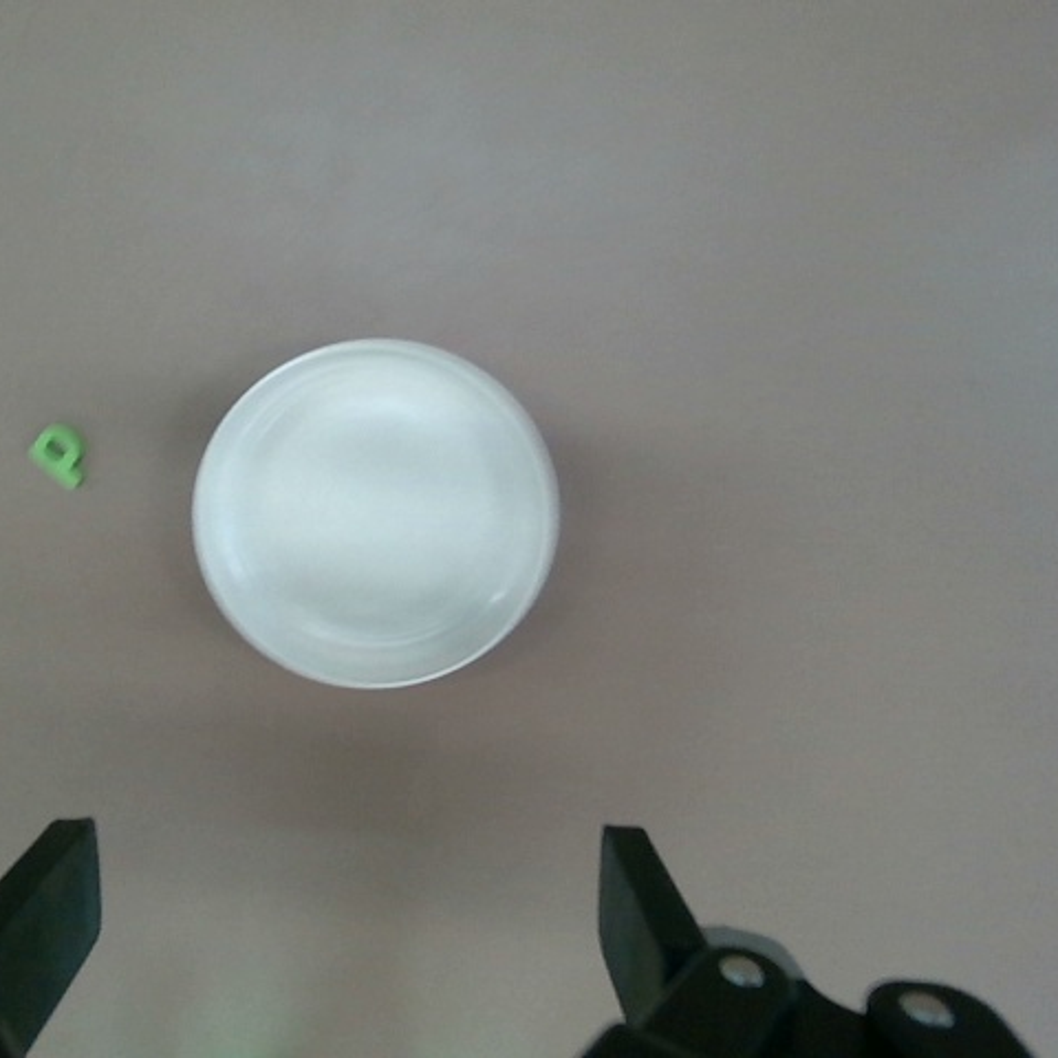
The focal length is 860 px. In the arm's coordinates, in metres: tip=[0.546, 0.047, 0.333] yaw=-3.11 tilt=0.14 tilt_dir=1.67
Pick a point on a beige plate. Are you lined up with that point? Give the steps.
Beige plate: pixel (375, 510)
Spot straight below the gripper: (382, 486)
Offset right in the picture ≈ -0.003 m
Offset up in the picture ≈ -0.014 m
Picture right, in the arm's axes = (cos(yaw), sin(yaw)) = (cos(-3.11), sin(-3.11)) = (-1.000, -0.032)
Picture up, in the arm's axes = (-sin(yaw), cos(yaw)) = (0.032, -1.000)
Move = offset right × picture right + offset up × picture up = -0.003 × (-1.000, -0.032) + (-0.014) × (0.032, -1.000) = (0.003, 0.014) m
Goal = tip + move = (0.546, 0.047) + (0.003, 0.014) = (0.549, 0.061) m
Length of the move = √(0.003² + 0.014²) = 0.014 m
Lined up (within 0.02 m)? 0.014 < 0.02, so yes
